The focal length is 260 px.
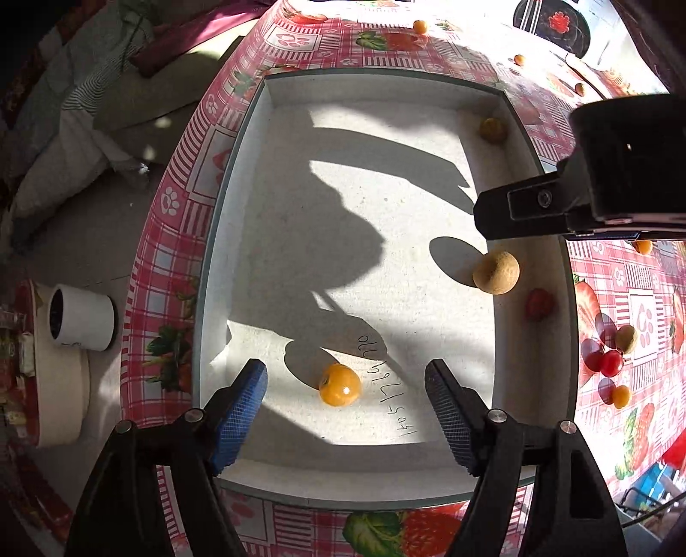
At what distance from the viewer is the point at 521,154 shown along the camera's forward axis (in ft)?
0.499

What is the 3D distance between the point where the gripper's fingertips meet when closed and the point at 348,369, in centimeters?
0.6

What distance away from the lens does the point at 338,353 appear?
0.480 ft

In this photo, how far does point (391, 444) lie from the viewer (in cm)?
13.3

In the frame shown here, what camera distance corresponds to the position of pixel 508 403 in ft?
0.437

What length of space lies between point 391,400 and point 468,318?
2.61 inches

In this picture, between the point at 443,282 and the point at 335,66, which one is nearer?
the point at 443,282

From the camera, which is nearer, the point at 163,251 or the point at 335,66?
the point at 163,251

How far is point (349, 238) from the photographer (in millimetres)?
161

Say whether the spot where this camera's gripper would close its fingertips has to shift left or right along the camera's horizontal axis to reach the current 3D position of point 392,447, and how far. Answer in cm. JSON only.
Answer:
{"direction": "right", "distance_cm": 2.7}

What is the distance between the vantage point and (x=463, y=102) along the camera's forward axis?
0.176m

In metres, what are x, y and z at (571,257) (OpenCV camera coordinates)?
(0.178, -0.027, 0.150)

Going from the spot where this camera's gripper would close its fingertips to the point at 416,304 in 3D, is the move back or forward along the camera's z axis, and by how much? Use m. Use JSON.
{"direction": "forward", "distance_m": 0.019}

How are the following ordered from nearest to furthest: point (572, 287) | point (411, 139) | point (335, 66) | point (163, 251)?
point (572, 287), point (163, 251), point (411, 139), point (335, 66)

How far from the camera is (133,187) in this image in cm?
89.1

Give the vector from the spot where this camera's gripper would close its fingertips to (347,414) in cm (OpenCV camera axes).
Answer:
(0.1, 3.4, 0.8)

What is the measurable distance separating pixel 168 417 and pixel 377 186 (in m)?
0.206

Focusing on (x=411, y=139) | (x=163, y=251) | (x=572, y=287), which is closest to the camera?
(x=572, y=287)

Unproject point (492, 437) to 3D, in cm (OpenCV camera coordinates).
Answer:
(4.5, 4.5, 6.3)

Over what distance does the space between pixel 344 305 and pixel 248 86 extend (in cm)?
23.5

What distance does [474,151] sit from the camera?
0.174 m

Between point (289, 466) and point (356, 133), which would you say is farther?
point (356, 133)

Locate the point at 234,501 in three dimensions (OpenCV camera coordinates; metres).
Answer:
(-0.077, 0.145, 0.128)

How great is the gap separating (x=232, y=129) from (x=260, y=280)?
0.458ft

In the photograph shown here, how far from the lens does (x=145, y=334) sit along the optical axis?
12.1 centimetres

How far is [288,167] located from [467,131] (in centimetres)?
15.4

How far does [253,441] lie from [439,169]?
22.3 centimetres
